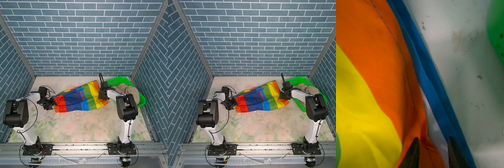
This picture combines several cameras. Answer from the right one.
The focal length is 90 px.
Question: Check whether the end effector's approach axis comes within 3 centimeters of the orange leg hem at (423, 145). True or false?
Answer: True

